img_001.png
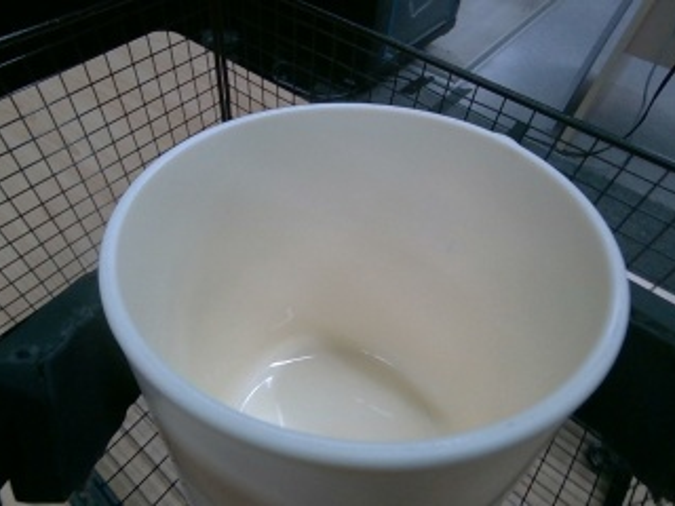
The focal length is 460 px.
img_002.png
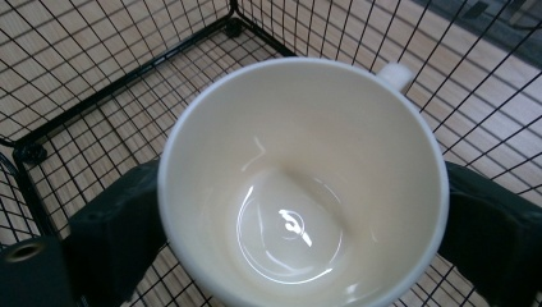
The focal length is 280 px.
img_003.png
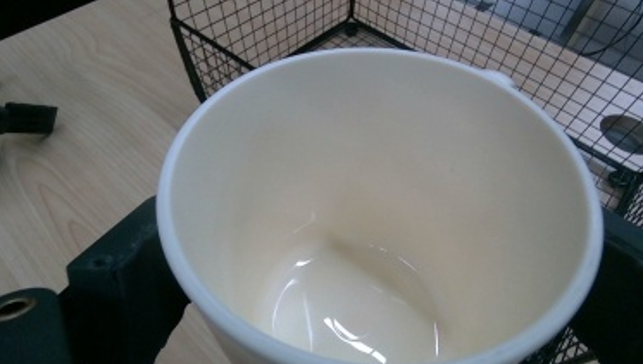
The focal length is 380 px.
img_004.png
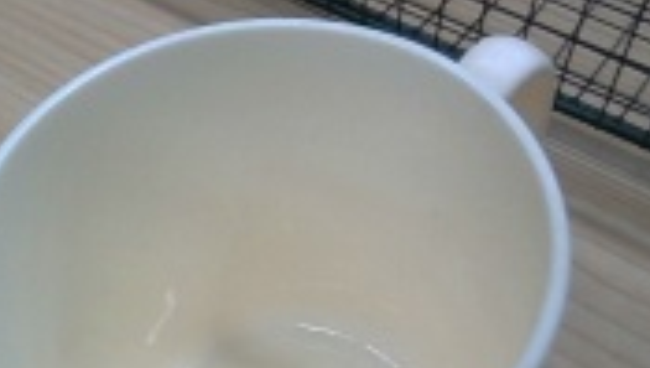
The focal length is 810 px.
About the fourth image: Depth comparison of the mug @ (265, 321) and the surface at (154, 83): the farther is the mug @ (265, 321).
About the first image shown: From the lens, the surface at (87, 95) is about 430mm away.
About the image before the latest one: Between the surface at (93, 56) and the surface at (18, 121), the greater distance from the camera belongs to the surface at (93, 56).
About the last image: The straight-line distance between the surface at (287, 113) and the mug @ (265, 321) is 67mm.
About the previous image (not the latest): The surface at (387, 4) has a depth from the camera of 452mm.
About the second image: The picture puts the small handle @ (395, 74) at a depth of 111mm.
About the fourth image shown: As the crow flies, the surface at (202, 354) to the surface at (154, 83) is 83mm.
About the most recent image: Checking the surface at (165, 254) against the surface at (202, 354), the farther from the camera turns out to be the surface at (202, 354).
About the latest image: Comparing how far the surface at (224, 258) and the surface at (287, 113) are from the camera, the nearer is the surface at (287, 113).
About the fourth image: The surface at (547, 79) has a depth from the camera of 147mm.
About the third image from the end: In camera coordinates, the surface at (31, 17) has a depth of 261mm.
